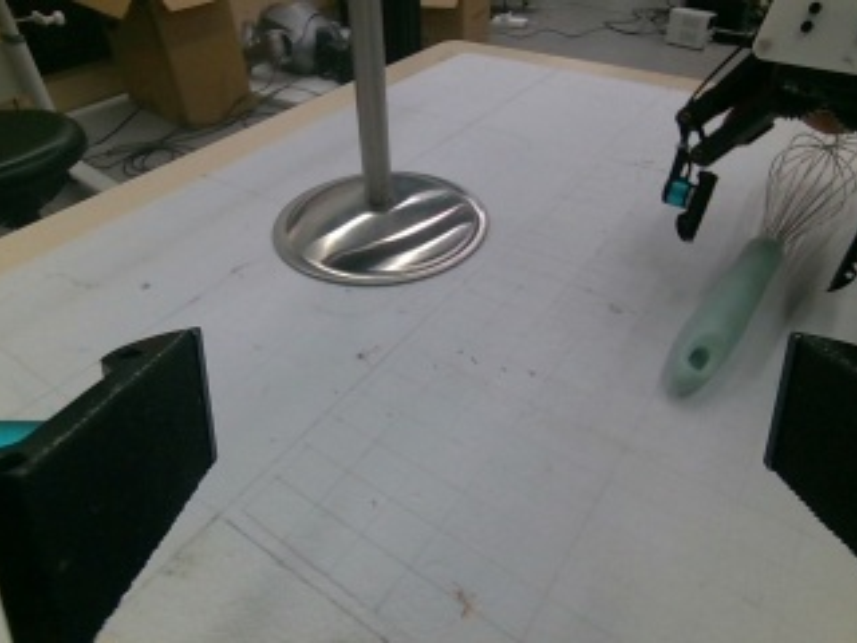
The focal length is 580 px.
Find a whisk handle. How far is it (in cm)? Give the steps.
Position in the image: (708, 338)
Edges: (703, 303), (743, 330)
Span in pixels = sqrt((743 - 703)^2 + (330 - 303)^2) = 48 px
Real span: about 2.3 cm
Distance from the camera = focal length * real span / span in pixels = 580 * 2.3 / 48 = 27.8 cm
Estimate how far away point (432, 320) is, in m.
0.331
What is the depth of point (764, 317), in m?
0.327
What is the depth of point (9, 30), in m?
1.632
